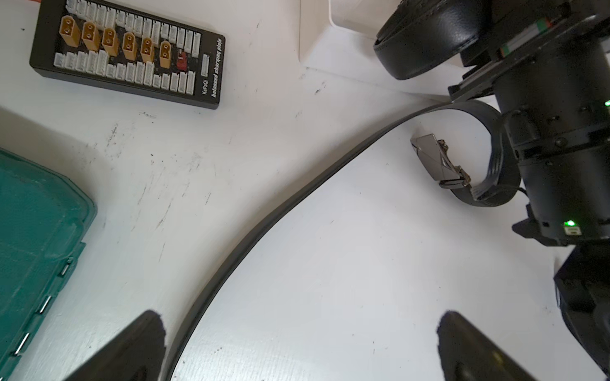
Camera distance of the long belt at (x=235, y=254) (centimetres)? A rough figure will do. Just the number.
26
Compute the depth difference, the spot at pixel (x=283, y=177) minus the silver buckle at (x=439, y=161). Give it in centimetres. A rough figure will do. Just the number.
-6
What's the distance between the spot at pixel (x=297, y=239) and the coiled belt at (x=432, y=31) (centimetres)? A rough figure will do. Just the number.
22
